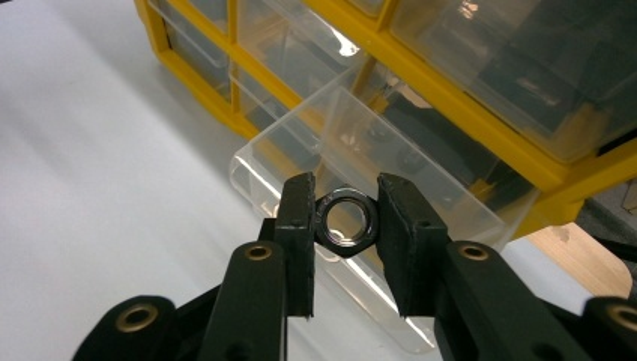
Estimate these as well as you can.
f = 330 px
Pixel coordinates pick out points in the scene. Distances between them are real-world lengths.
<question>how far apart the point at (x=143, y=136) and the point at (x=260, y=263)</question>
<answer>347 mm.</answer>
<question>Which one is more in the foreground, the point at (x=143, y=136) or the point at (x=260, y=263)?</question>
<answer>The point at (x=260, y=263).</answer>
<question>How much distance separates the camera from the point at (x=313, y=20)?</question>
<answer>197 mm.</answer>
